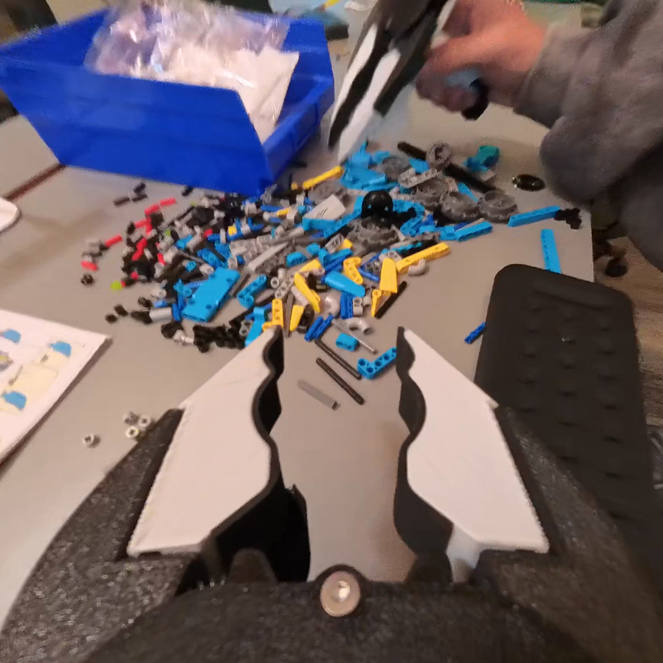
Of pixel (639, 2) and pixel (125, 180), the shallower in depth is pixel (639, 2).
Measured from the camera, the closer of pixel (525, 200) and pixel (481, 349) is pixel (481, 349).
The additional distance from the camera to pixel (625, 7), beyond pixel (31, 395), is 0.043m.
